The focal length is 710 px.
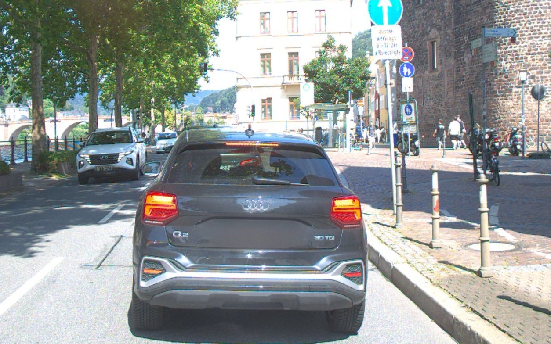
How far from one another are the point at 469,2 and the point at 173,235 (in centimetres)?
4215

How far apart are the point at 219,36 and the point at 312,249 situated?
48665 millimetres

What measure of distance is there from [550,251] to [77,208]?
9433 millimetres

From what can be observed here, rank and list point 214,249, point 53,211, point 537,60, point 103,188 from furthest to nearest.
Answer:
1. point 537,60
2. point 103,188
3. point 53,211
4. point 214,249

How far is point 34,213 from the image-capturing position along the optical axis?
538 inches

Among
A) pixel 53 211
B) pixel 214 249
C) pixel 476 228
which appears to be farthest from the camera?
pixel 53 211

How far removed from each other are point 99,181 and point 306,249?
18.0 metres

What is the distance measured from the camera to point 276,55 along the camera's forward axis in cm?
6860

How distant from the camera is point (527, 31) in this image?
39723 millimetres

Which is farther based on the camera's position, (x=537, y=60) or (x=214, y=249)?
(x=537, y=60)

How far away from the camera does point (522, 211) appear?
11.1 meters

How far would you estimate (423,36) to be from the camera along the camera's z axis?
2002 inches

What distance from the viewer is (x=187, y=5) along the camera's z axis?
36316 mm

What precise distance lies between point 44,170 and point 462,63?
93.2ft

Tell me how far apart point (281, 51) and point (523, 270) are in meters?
62.8

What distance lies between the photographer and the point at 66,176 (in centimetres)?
2560

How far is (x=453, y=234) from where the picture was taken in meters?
8.98

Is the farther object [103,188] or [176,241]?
[103,188]

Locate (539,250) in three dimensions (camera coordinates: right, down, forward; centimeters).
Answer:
(279, 79, 776)

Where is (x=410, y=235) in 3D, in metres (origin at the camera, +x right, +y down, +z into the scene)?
(1.68, 0.76, 9.02)

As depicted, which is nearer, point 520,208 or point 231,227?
point 231,227

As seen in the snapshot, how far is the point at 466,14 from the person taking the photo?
4419 cm

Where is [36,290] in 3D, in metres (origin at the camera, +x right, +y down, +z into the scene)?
(-2.28, 1.08, 6.72)
